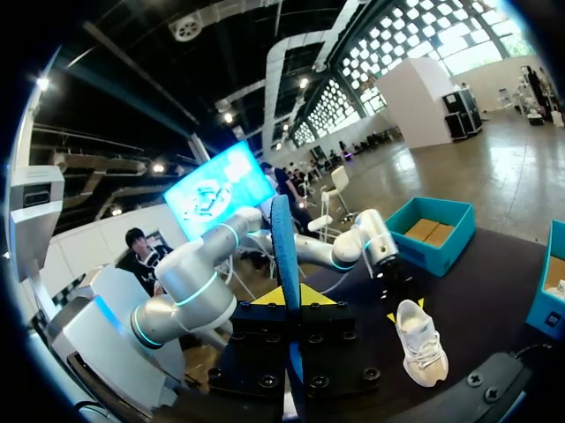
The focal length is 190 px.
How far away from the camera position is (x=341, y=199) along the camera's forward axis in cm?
332.4

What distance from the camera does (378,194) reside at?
3.55 meters

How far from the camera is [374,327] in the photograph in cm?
50.9

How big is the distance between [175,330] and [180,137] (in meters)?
5.91

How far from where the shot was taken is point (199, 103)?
4024 mm

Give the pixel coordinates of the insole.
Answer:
[280,247]

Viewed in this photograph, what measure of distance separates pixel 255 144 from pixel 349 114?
13.000 ft

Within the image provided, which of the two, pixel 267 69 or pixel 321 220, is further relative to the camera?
pixel 267 69

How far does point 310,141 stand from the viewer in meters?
7.12

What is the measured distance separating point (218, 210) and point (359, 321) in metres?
1.59

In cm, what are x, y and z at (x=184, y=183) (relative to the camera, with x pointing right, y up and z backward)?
(-110.7, 33.2, -161.8)

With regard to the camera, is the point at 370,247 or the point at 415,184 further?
the point at 415,184

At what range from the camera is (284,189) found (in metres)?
2.94

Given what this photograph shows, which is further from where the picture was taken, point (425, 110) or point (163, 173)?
point (163, 173)

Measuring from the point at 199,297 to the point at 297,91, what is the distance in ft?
24.96

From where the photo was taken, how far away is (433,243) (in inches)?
25.85

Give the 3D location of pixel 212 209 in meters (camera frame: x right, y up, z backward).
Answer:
(-0.822, 0.073, -1.723)

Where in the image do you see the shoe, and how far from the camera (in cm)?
(421, 345), 27.6 cm

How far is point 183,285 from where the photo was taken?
11.71 inches
